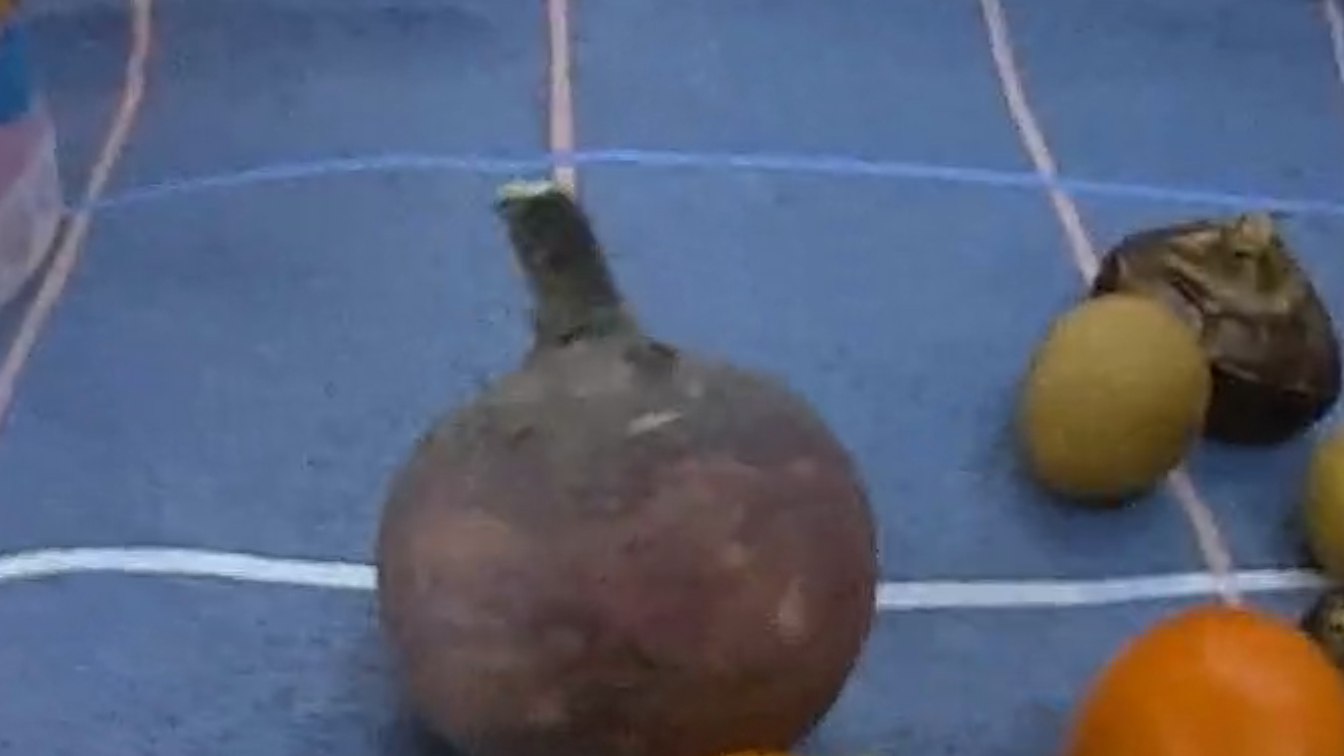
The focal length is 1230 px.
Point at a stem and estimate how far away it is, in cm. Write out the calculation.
Location: (552, 235)
Opposite edges: (544, 181), (588, 339)
Span in the image = sqrt((588 - 544)^2 + (339 - 181)^2) = 164 px
Actual span ≈ 1.6 cm
Distance = focal length * actual span / span in the image = 1230 * 1.6 / 164 = 12.0 cm
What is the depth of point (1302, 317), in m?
0.169
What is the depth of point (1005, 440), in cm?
17.2
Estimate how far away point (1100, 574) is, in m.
0.158
